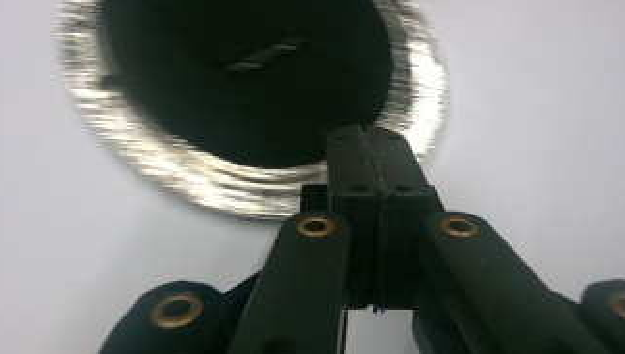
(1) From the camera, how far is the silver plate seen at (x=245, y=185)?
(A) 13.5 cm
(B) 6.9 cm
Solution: A
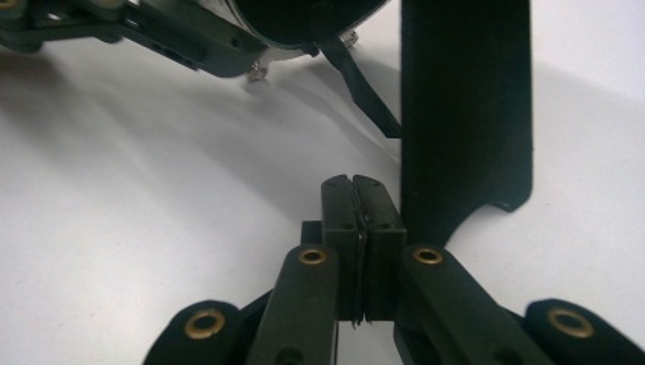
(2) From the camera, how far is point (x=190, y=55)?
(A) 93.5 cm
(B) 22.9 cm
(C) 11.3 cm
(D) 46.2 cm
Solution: C
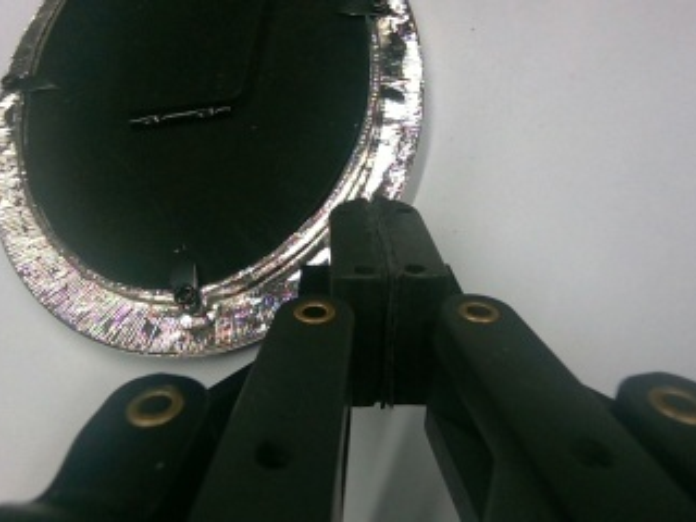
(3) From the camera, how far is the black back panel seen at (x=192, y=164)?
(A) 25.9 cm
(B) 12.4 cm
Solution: B
